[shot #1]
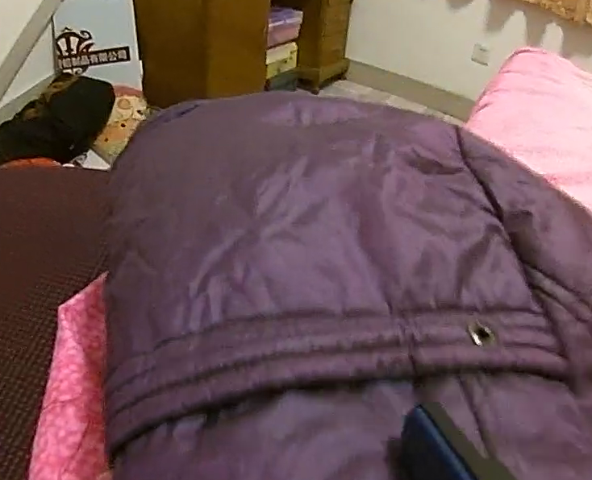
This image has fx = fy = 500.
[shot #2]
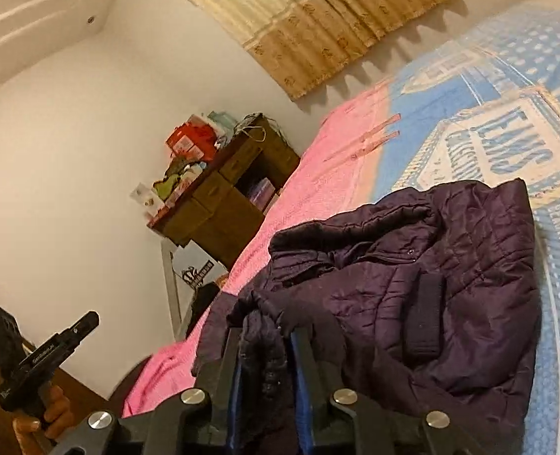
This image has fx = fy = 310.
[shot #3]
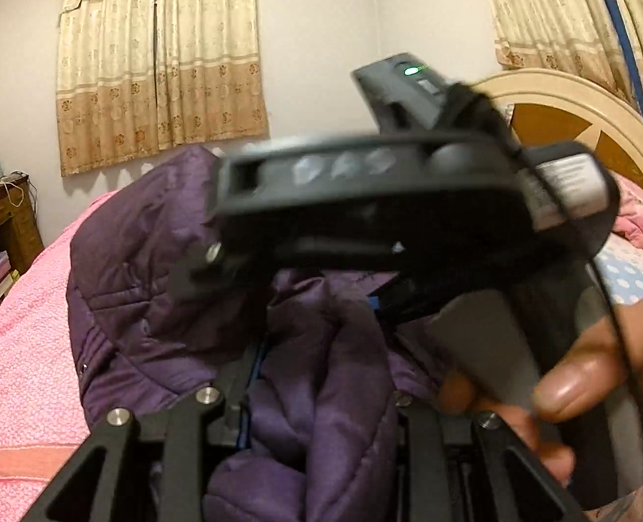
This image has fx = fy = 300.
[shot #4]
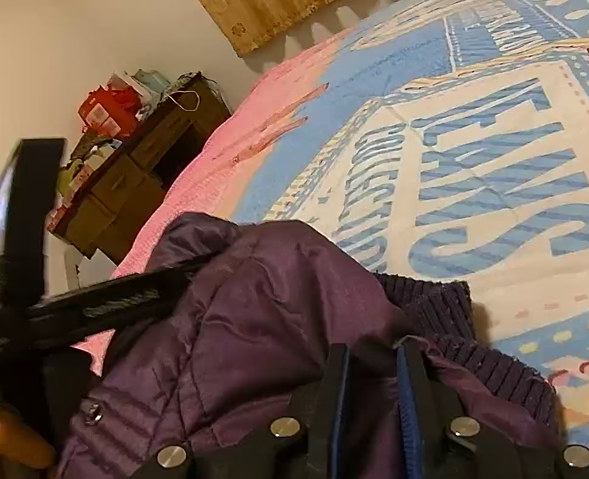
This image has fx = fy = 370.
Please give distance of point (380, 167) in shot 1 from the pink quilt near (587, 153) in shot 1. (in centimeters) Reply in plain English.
As the crow flies, point (380, 167) in shot 1 to the pink quilt near (587, 153) in shot 1 is 58.5 cm.
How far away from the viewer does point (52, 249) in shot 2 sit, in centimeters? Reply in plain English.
The distance from the camera to point (52, 249) in shot 2 is 152.5 cm.
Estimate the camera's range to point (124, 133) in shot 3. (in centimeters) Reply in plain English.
Point (124, 133) in shot 3 is at a depth of 146.3 cm.
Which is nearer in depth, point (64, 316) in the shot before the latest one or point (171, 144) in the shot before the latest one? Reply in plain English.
Weighing point (64, 316) in the shot before the latest one against point (171, 144) in the shot before the latest one for camera distance, the nearer is point (64, 316) in the shot before the latest one.
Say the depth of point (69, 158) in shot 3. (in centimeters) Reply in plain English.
Along the camera's viewing axis, point (69, 158) in shot 3 is 133.6 cm out.
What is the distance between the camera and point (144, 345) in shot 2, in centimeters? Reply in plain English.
The distance from the camera to point (144, 345) in shot 2 is 176.0 cm.
